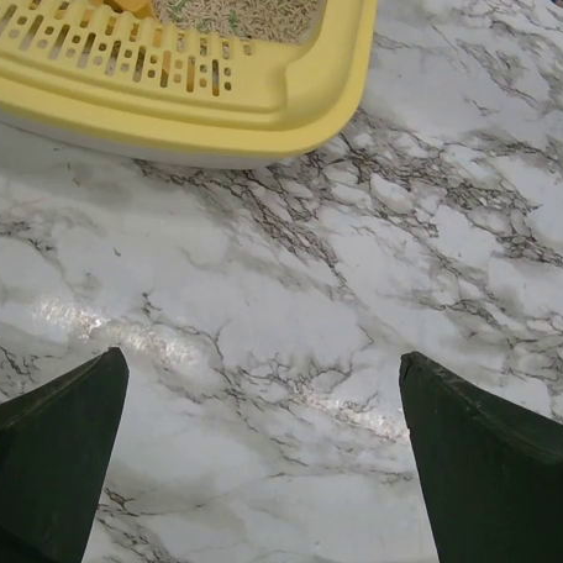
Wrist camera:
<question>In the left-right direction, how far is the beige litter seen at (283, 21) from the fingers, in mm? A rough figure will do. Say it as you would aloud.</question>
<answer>Right: seven millimetres.</answer>
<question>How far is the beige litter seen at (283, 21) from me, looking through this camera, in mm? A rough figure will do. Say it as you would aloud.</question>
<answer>Three hundred seventy-two millimetres.</answer>
